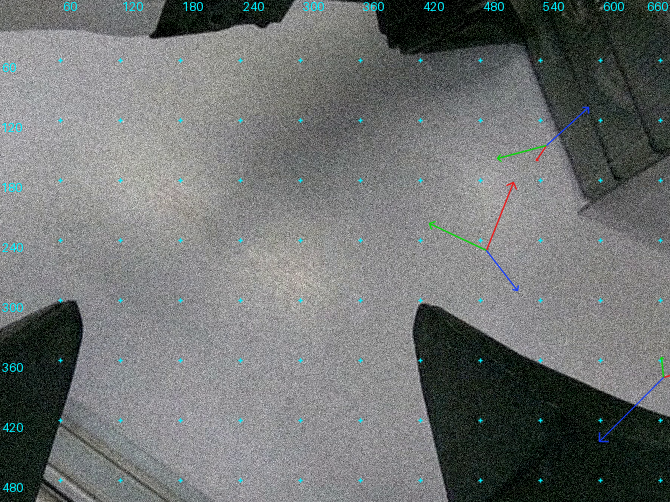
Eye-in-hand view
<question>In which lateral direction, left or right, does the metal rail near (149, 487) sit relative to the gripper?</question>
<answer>Left</answer>
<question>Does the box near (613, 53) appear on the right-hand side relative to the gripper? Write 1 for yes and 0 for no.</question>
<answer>1</answer>
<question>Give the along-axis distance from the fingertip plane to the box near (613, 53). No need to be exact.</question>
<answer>197 mm</answer>
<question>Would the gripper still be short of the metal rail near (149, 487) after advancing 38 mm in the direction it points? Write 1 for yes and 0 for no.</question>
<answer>1</answer>
